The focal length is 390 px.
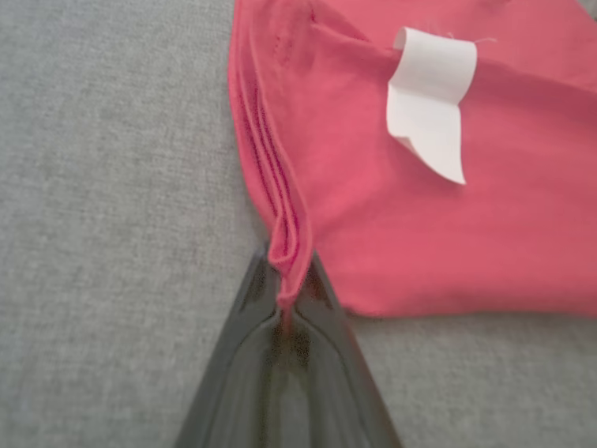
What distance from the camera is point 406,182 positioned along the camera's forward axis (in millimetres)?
120

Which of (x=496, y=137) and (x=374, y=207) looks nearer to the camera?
(x=374, y=207)

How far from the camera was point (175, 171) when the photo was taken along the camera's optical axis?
0.344 feet

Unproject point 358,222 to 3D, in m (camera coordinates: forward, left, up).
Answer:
(0.109, -0.017, 0.000)

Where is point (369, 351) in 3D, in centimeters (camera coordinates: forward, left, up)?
(9.4, -1.7, -3.1)

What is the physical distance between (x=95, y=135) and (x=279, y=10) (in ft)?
0.28

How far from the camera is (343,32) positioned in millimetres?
157

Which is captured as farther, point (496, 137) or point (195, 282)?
point (496, 137)

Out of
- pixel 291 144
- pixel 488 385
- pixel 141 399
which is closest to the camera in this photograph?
pixel 141 399

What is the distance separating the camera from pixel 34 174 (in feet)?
0.31

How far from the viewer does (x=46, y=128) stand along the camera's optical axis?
102 millimetres

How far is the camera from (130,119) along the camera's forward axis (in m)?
0.11

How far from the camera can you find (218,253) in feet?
0.31

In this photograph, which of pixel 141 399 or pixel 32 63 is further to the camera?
pixel 32 63

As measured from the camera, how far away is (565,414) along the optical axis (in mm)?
99

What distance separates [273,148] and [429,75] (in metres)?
0.07

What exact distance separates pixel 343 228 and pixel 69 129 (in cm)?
8.1

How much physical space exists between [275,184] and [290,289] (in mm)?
33

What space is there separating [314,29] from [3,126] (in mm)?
110

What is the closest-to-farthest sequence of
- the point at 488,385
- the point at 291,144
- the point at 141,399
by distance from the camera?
the point at 141,399, the point at 488,385, the point at 291,144

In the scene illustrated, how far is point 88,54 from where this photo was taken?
120 millimetres

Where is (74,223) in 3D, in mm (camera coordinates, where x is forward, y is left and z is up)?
(90, 54, 0)
